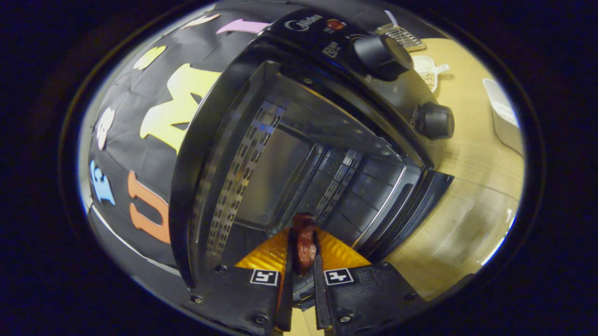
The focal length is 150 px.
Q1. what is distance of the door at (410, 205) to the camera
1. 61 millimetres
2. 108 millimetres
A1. 2

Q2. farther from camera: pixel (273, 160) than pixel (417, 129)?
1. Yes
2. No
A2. 1

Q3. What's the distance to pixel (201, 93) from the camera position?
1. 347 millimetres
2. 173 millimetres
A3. 1

